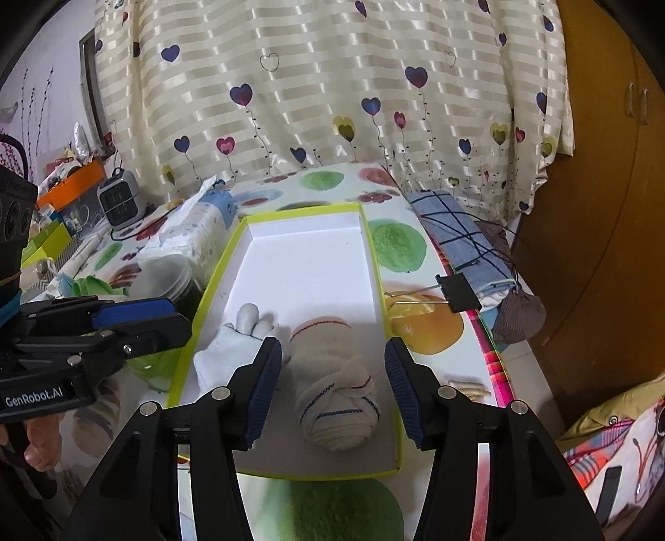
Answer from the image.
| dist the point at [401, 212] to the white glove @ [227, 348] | 285 mm. |
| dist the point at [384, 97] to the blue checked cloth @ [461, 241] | 403 mm. |
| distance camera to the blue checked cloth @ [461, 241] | 558 mm. |
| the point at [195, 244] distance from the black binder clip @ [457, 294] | 266 mm. |
